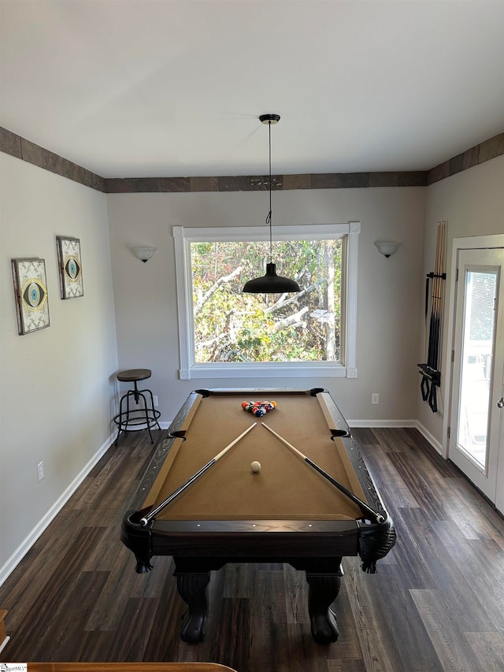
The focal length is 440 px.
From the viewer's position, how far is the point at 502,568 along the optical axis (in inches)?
109

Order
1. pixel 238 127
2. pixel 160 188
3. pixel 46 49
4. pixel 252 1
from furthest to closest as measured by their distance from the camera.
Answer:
pixel 160 188 > pixel 238 127 > pixel 46 49 > pixel 252 1

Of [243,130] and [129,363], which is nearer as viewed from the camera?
[243,130]

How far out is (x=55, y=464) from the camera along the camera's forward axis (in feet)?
11.6

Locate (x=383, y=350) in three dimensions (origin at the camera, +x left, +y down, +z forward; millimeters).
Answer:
(-1498, 162, 4992)

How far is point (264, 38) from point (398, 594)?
9.68 feet

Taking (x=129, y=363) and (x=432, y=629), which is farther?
(x=129, y=363)

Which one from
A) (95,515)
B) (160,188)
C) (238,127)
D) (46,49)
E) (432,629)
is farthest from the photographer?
(160,188)

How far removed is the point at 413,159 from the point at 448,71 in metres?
2.11

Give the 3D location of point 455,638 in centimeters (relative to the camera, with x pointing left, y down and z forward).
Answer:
(-106, 157, 228)

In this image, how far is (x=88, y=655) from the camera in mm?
2199

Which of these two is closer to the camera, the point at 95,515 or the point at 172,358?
the point at 95,515

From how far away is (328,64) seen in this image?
1.95 m

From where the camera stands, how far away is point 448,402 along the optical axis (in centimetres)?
425

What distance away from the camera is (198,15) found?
1.54m

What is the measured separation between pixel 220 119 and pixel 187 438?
2.05 meters

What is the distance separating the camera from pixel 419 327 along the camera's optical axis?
4.93 m

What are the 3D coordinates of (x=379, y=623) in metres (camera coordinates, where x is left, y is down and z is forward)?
(-0.69, 1.57, 2.39)

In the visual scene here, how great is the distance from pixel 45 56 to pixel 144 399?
357 centimetres

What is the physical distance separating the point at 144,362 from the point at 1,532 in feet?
8.27

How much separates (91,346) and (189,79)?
9.65ft

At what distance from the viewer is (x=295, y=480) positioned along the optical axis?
91.7 inches

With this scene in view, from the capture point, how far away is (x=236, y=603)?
2541 mm
